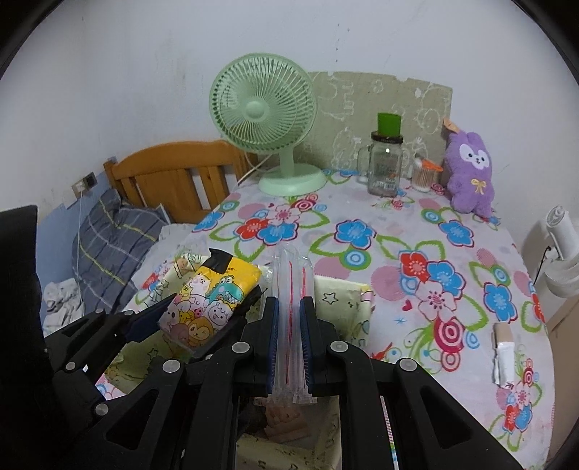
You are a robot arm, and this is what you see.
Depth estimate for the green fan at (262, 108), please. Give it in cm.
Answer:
33.9 cm
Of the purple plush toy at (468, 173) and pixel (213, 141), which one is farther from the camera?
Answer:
Pixel (213, 141)
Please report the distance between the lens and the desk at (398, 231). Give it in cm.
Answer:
37.0 cm
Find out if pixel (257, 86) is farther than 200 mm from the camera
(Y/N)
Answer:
Y
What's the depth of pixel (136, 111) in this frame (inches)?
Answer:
25.4 in
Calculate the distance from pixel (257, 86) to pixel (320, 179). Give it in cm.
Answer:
27.4 cm
